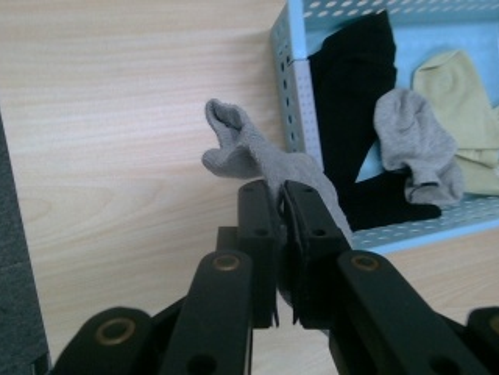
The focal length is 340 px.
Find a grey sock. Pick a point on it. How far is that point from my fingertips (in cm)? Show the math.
Where the fingertips would meet: at (270, 210), depth ≈ 11.4 cm
Grey sock: at (417, 144), depth ≈ 32.7 cm
Ahead = object depth - fingertip depth = 32.7 - 11.4 = 21.3 cm
Right of the fingertips ≈ 16.0 cm
Down from the fingertips ≈ -4.9 cm
Straight-line distance = sqrt(ahead^2 + right^2 + down^2) = sqrt(21.3^2 + 16.0^2 + (-4.9)^2) = 27.1 cm
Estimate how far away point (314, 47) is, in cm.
31.4
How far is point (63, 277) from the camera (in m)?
0.274
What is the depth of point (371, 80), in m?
0.311
